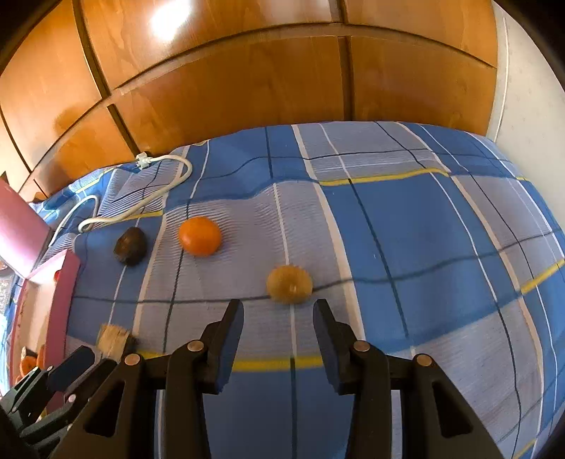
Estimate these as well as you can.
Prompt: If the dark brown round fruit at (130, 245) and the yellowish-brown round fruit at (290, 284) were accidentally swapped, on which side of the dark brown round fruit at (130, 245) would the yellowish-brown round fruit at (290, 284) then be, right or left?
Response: left

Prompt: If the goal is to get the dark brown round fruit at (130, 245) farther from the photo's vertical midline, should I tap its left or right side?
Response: right

